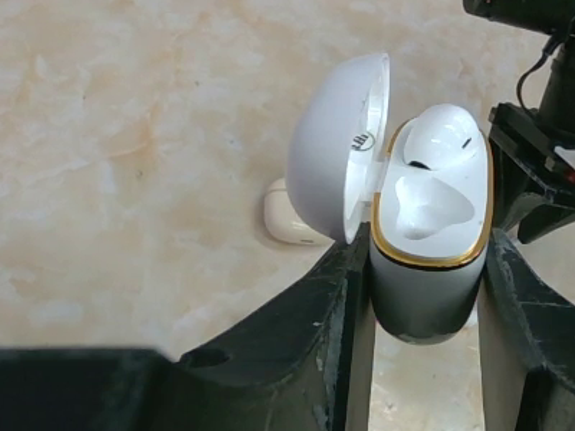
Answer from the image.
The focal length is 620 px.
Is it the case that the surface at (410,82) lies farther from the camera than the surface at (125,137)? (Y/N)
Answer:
Y.
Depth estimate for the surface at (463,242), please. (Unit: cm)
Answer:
10.9 cm.
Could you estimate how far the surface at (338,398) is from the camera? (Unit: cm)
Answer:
8.4 cm.
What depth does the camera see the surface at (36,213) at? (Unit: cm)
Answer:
39.9 cm.
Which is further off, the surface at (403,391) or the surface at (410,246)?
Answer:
The surface at (403,391).
